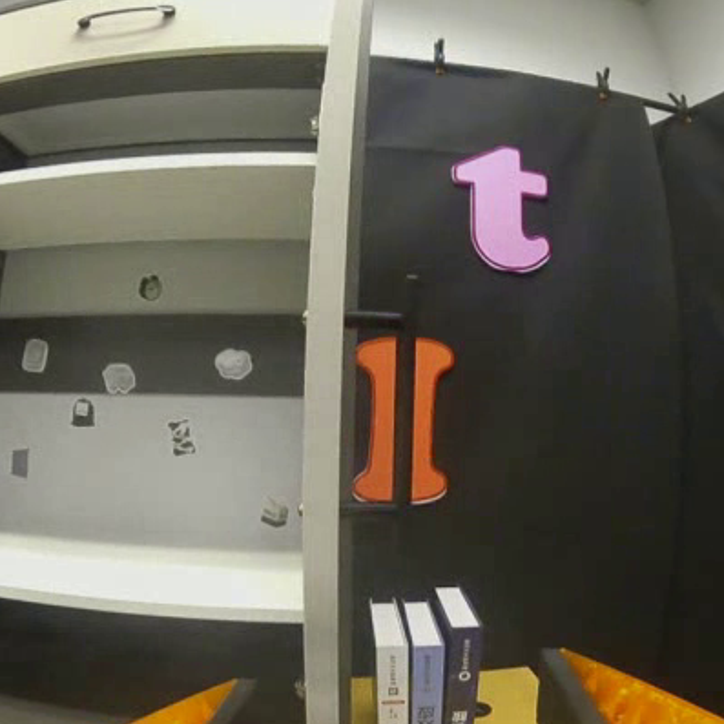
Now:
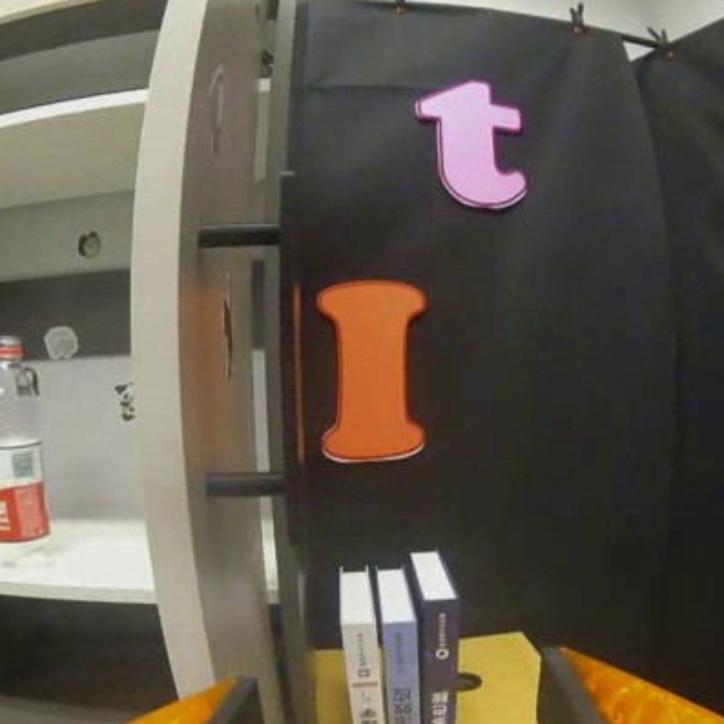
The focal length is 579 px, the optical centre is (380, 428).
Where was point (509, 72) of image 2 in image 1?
[538, 137]
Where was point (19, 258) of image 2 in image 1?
[79, 294]
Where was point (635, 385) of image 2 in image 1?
[643, 438]
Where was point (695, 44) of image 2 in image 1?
[713, 111]
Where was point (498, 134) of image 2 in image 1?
[526, 199]
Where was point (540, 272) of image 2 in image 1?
[560, 332]
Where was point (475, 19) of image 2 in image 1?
[508, 82]
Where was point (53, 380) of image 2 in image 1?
[109, 412]
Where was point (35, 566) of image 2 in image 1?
[84, 581]
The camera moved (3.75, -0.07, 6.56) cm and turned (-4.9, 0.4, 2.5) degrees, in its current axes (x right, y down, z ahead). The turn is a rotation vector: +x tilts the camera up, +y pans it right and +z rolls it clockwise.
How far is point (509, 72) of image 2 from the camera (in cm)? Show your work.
In image 1: (538, 137)
Lens distortion: too large to triangulate
Estimated depth ≈ 81.5 cm
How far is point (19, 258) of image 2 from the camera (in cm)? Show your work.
In image 1: (79, 294)
Lens distortion: too large to triangulate
Estimated depth ≈ 59.2 cm
